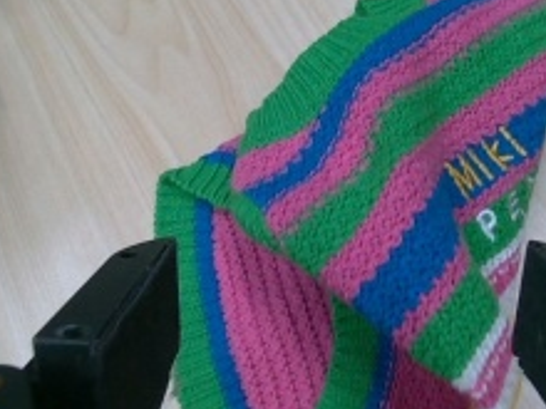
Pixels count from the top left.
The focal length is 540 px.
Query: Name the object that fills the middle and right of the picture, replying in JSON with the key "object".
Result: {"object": "striped knitted garment"}
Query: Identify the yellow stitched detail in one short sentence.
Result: It is lettering that spells MIKI.
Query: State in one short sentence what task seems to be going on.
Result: A piece of knitwear seems to be about to be picked up or folded.
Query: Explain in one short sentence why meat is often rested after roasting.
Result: Resting lets the juices settle so that less is lost when the meat is cut.
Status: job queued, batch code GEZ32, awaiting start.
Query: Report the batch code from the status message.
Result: GEZ32
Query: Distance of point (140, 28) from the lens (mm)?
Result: roughly 269 mm
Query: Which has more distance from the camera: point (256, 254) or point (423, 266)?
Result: point (256, 254)
